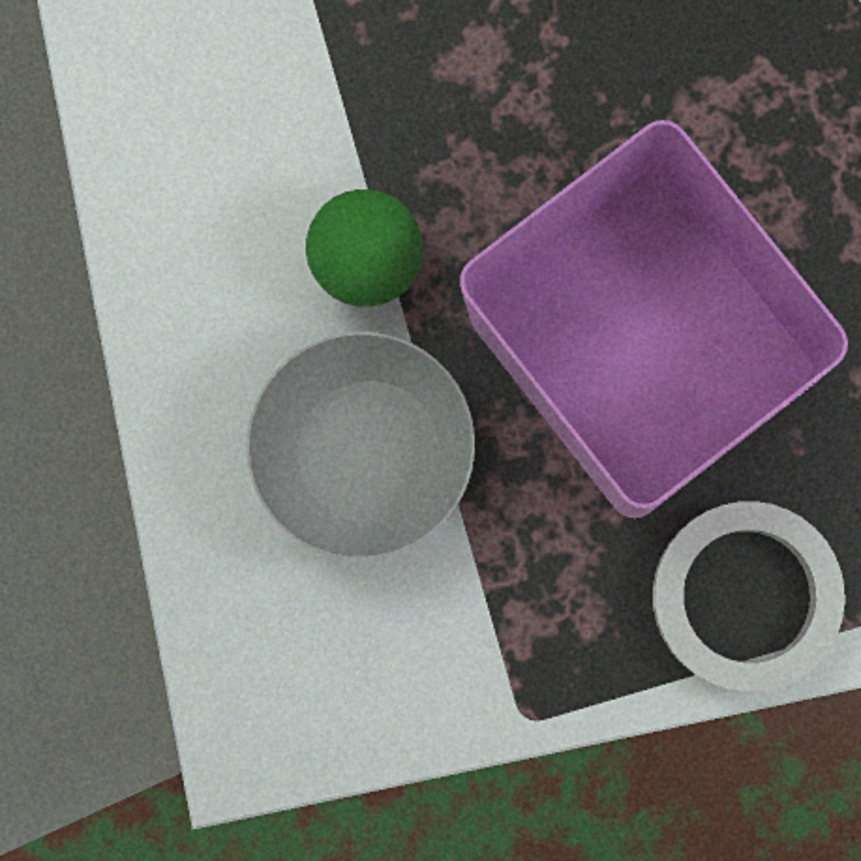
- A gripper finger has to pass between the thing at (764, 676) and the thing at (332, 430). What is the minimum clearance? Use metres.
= 0.120
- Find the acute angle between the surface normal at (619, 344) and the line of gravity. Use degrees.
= 0
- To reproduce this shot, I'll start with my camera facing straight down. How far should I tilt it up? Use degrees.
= 7
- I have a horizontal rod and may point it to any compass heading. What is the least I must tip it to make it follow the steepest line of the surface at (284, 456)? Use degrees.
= 50
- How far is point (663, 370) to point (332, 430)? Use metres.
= 0.198
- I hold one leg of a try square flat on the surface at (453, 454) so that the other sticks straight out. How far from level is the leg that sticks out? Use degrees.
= 37
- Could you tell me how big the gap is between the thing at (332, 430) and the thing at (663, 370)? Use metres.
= 0.030
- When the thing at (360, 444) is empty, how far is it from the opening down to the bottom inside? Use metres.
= 0.041
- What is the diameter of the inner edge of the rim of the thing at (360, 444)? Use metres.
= 0.125
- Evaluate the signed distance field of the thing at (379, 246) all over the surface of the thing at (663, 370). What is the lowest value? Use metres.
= 0.033
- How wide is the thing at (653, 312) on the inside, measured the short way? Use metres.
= 0.143
